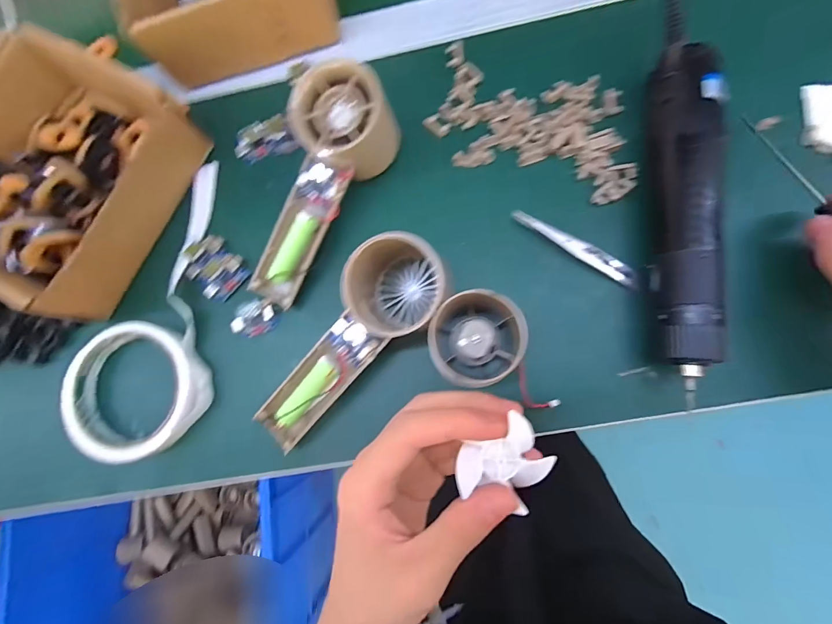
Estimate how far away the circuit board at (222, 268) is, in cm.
28.4
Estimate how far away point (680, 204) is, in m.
0.223
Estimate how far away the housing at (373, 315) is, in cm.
25.2
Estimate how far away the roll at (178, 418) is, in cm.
26.9
